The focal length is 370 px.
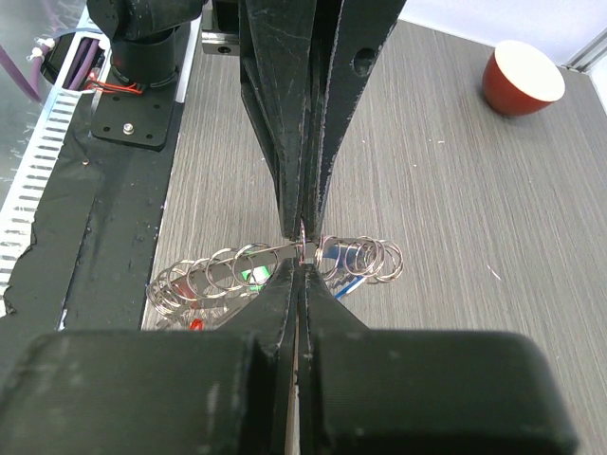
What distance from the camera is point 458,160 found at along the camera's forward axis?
0.50 metres

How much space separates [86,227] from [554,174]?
1.992ft

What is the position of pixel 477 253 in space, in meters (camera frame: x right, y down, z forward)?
(0.205, 0.032, 0.439)

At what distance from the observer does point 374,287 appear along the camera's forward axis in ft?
1.25

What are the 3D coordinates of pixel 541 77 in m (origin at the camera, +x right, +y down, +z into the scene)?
(0.350, -0.222, 0.545)

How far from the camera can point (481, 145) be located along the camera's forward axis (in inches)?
20.62

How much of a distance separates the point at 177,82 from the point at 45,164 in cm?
16.0

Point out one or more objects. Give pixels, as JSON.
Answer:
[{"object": "band", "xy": [218, 266]}]

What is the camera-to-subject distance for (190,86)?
0.42 meters

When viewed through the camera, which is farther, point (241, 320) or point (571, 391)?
point (571, 391)

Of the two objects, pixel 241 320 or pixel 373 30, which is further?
pixel 373 30

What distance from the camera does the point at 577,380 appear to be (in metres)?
0.40

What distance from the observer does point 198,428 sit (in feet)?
0.10

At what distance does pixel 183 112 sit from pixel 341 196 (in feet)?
0.65

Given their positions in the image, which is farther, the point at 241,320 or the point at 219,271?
the point at 219,271

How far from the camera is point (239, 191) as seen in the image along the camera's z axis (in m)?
0.38

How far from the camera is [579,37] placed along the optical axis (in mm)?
696

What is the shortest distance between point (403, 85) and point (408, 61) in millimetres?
56
